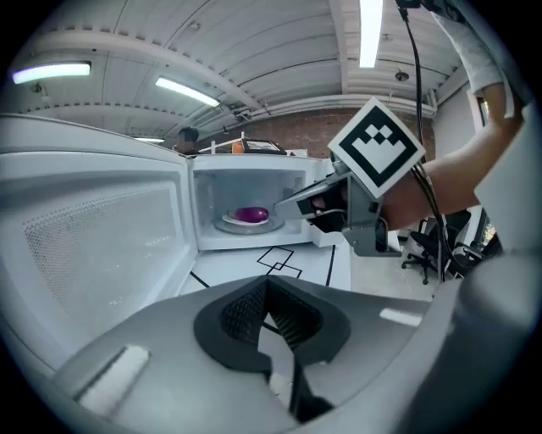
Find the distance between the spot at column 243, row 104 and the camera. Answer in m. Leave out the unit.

2.32

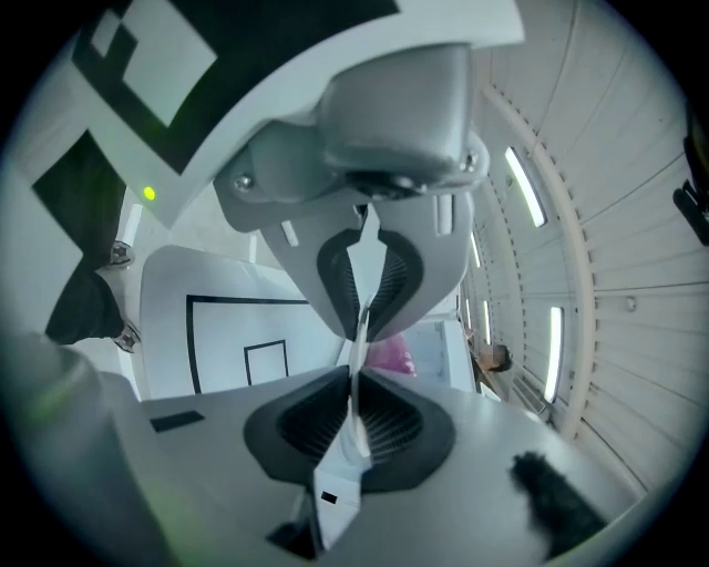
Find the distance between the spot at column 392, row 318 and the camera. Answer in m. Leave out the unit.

0.11

